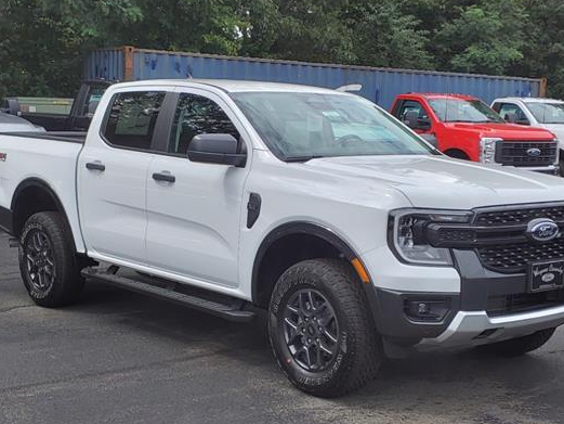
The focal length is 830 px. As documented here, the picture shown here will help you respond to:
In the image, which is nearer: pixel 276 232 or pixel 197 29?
pixel 276 232

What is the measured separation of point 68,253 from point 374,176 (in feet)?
10.1

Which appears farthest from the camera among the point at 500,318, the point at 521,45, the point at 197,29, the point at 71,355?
the point at 521,45

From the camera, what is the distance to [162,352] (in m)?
5.77

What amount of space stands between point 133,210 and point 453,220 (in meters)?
2.59

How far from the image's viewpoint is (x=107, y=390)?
16.3 feet

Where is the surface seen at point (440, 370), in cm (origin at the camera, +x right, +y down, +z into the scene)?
(103, 103, 544)

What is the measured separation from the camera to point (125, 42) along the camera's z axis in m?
18.6

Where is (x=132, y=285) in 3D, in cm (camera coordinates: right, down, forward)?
(-109, 53, 605)

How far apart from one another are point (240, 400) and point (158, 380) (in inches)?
25.1

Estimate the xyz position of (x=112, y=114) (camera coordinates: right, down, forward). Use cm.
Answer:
(-133, -76, 655)

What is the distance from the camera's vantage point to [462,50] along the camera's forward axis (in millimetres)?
27286

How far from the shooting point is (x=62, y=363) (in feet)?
18.0

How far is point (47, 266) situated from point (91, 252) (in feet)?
2.00

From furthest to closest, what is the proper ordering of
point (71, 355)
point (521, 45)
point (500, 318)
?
point (521, 45) > point (71, 355) > point (500, 318)

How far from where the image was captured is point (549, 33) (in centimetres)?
2825

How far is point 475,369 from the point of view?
17.9 ft

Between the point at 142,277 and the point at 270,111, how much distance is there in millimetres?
1774

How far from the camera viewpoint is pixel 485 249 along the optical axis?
446cm

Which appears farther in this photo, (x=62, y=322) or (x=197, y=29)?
(x=197, y=29)

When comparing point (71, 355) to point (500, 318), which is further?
point (71, 355)

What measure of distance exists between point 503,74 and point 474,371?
76.7 ft

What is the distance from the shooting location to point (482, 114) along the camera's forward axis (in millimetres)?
15612
